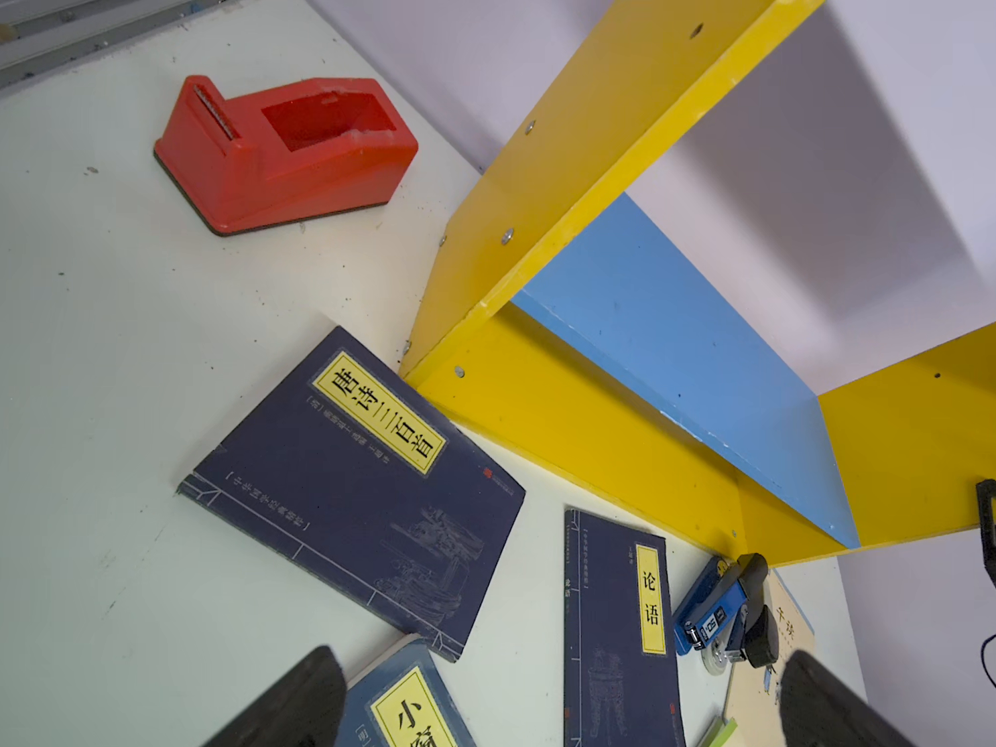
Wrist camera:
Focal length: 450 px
Q1. If a gradient fades the image to black at its bottom edge, which of the red tape dispenser located at (282, 177) or the dark navy book located at (345, 473) would be dimmed more?
a) the dark navy book
b) the red tape dispenser
A1. a)

Q2. Which way should the wrist camera pan, left or right, to push the dark navy book located at (345, 473) out of the image soonest?
a) right
b) left
A2. a)

